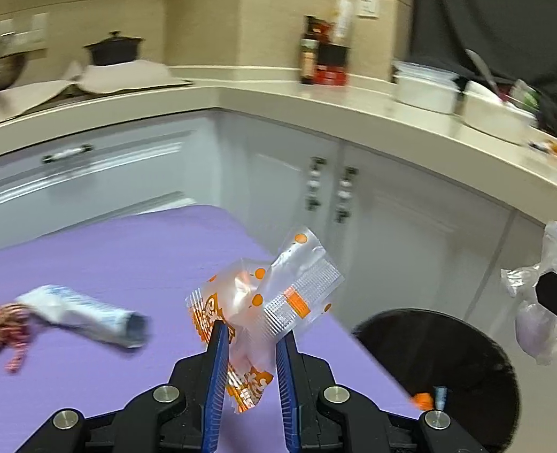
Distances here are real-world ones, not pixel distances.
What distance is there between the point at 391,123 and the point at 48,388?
1.846 feet

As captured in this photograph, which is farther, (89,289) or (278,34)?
(278,34)

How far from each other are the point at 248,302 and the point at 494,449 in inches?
15.94

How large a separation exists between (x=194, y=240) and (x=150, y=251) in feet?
0.174

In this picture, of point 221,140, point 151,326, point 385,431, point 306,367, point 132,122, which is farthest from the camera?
point 221,140

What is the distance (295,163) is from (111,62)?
634mm

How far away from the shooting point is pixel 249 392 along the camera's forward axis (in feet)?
0.380

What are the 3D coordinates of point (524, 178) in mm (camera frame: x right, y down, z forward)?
(347, -74, 367)

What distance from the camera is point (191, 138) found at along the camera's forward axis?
83.7 cm

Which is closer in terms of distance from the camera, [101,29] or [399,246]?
[399,246]

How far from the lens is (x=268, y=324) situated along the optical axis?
111mm

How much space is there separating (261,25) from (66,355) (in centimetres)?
101.6

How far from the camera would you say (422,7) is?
0.910 m

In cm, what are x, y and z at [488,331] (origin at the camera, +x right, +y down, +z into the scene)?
(38.5, 18.1, 48.9)

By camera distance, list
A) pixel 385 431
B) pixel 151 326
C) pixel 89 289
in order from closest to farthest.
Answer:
pixel 385 431
pixel 151 326
pixel 89 289

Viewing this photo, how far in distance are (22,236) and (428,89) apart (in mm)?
1049

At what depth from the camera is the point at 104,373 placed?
200 millimetres

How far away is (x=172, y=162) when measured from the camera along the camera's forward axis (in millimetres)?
826

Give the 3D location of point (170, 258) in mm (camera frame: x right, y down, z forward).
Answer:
(-114, 33, 336)

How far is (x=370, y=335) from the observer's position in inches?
17.71

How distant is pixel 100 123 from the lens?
630mm

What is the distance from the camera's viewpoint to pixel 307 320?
115 mm

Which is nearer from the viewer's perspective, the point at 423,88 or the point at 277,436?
the point at 277,436
